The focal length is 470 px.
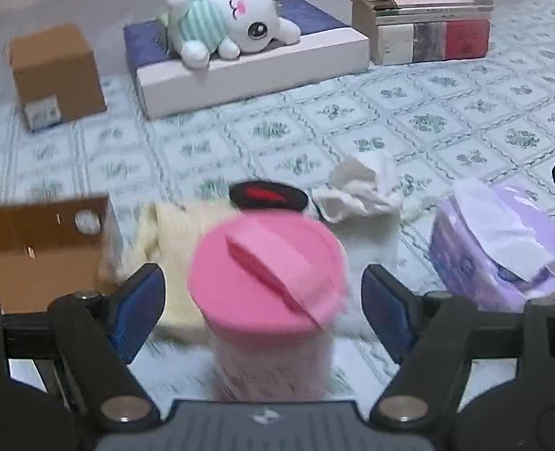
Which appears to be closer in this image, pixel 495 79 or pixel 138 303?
pixel 138 303

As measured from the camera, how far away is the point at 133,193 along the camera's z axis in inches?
20.33

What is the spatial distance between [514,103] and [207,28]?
46.1 centimetres

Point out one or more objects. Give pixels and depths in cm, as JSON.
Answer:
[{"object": "pale yellow cloth", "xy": [167, 232], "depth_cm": 42.1}, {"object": "purple tissue pack", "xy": [507, 255], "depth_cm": 33.7}, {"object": "pink-lidded cup", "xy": [268, 270], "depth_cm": 25.1}, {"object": "crumpled white cloth", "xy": [364, 188], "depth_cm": 44.6}]

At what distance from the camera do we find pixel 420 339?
8.3 cm

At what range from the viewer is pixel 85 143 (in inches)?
23.33

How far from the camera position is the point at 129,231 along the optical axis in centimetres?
47.0

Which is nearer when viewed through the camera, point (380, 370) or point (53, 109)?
point (380, 370)

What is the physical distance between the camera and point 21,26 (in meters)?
0.965

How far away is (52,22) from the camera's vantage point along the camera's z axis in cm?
96.1

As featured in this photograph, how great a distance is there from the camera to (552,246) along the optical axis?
0.341m

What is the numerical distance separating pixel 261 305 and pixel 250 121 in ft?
1.350

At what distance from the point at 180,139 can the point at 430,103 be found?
1.148 feet

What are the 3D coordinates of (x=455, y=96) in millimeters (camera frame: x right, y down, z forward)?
(264, -183, 646)

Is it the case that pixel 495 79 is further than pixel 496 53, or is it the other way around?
pixel 496 53

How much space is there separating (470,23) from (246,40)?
397 mm

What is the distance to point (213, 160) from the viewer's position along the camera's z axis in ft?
1.835

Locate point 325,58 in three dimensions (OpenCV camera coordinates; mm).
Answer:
(72, -246, 671)
